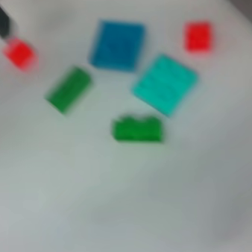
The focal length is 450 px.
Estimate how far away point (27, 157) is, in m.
0.312
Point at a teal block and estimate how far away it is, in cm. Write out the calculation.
Pixel: (165, 83)
Endpoints: (149, 103), (181, 64)
Size in pixels = √((181 − 149)² + (103 − 64)²) = 50 px
Real size ≈ 3.3 cm
Distance = focal length × real size / size in pixels = 450 × 3.3 / 50 = 29.7 cm
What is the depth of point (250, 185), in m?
0.271
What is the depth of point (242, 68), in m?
0.291
